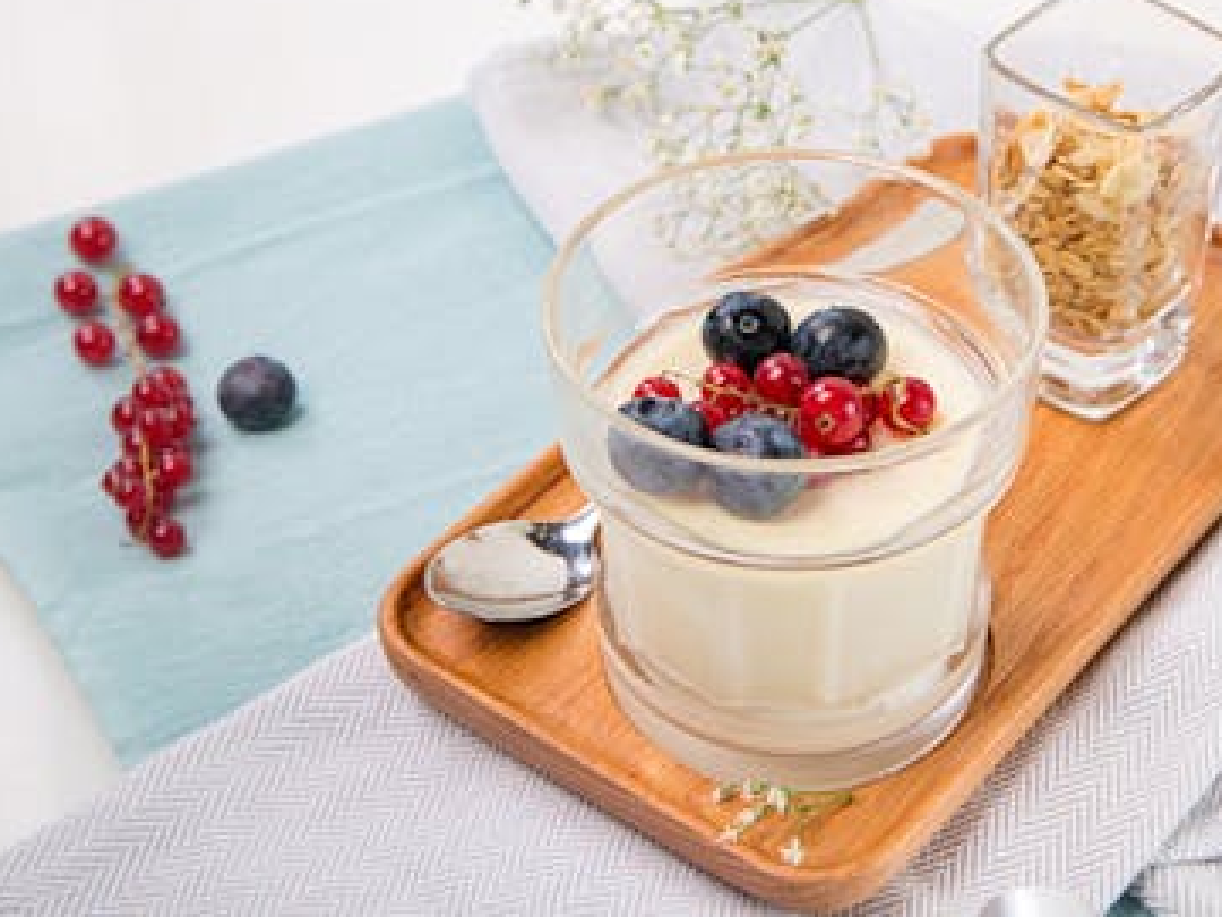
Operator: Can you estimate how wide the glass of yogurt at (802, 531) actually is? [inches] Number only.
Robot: 3.0
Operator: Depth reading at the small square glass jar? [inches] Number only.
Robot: 21.7
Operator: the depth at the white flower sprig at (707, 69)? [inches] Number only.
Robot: 25.6
